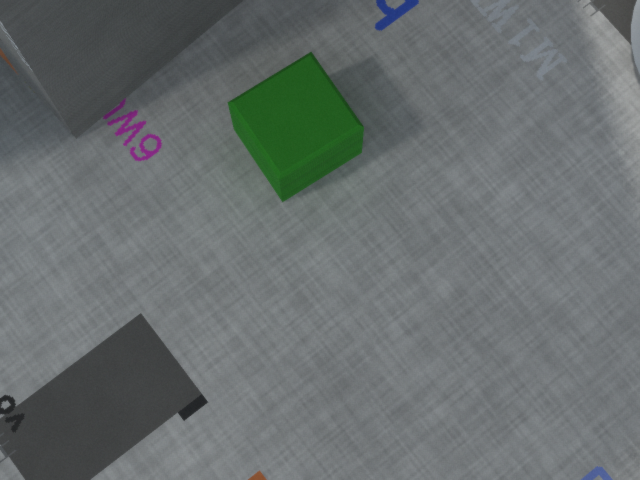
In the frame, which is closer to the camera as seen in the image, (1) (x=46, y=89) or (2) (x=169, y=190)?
(1) (x=46, y=89)

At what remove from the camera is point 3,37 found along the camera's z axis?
0.35 m

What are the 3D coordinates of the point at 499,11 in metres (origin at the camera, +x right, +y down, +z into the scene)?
(0.065, -0.083, 0.426)

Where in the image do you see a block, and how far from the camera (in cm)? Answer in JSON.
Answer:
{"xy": [297, 126], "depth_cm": 38.4}

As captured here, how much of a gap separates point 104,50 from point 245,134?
2.11 inches

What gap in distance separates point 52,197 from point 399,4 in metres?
0.14

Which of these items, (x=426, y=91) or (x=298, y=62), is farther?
(x=426, y=91)

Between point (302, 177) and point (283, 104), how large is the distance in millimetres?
26

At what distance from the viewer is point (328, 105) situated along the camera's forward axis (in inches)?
15.18

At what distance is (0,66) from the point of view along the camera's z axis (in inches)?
16.60

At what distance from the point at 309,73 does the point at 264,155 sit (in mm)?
32

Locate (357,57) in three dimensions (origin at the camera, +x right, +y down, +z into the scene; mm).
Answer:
(13, -66, 422)

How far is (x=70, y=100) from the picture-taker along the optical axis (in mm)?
387

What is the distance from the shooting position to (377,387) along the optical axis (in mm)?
393

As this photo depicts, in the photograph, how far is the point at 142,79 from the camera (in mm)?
416

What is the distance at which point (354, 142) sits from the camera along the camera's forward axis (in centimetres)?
39.4

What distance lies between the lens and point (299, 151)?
382mm
